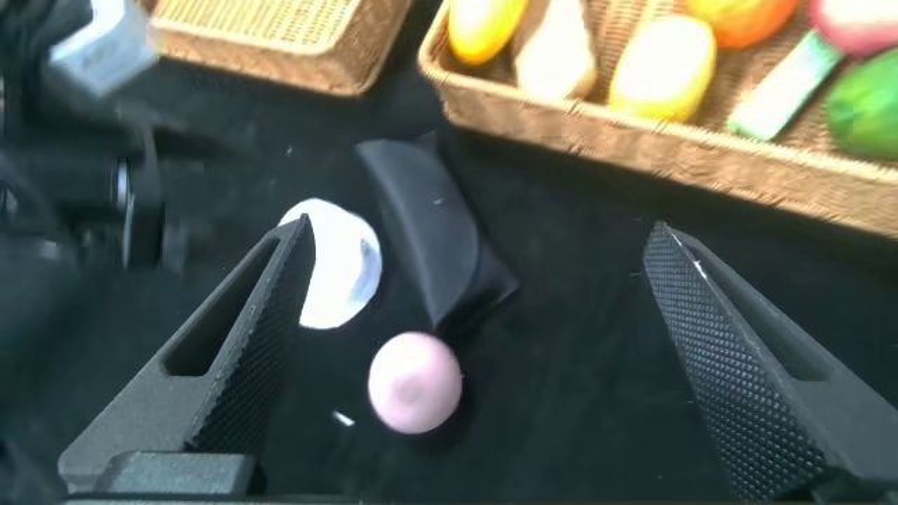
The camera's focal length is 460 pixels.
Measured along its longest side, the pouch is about 16.0 centimeters.
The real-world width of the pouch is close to 6.7 centimeters.
